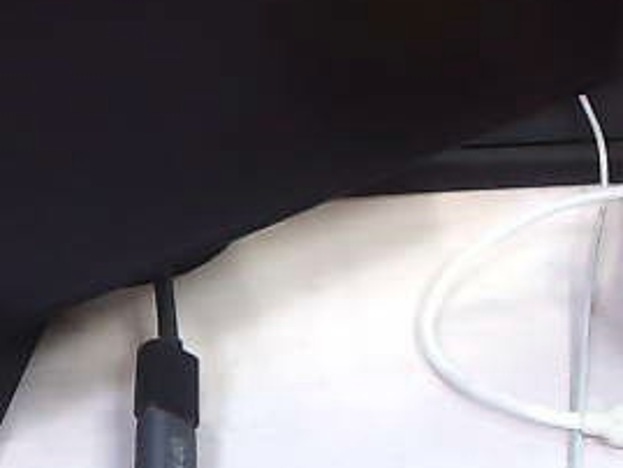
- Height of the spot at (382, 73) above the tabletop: 86 millimeters
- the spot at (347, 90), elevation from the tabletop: 83 millimeters
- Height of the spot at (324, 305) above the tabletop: 0 millimeters
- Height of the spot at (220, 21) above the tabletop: 118 millimeters
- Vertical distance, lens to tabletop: 223 millimeters
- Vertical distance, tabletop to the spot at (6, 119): 106 millimeters
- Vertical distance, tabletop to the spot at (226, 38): 112 millimeters
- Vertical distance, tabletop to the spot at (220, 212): 54 millimeters
